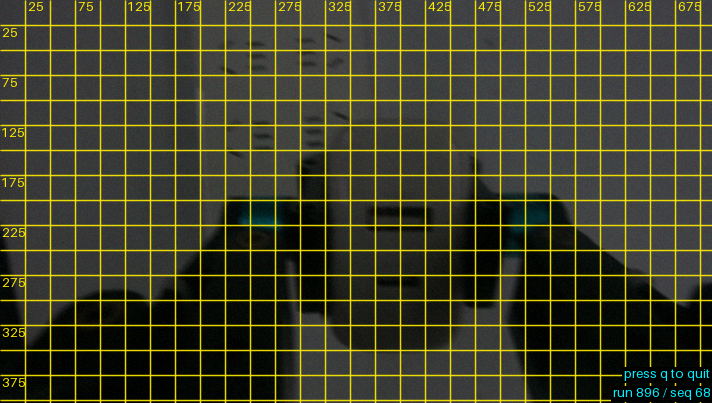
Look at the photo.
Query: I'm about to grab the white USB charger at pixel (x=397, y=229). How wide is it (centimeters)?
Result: 3.3 cm
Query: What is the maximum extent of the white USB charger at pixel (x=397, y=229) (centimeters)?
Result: 6.0 cm
